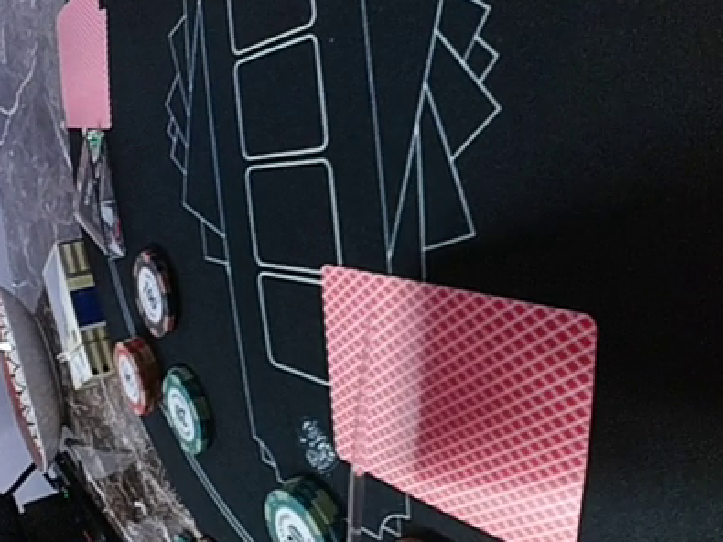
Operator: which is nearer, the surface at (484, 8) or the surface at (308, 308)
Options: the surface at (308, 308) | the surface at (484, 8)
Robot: the surface at (484, 8)
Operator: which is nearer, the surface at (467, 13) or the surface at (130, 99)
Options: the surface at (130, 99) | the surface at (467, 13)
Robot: the surface at (467, 13)
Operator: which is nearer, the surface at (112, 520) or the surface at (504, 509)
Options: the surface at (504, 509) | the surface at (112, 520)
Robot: the surface at (504, 509)
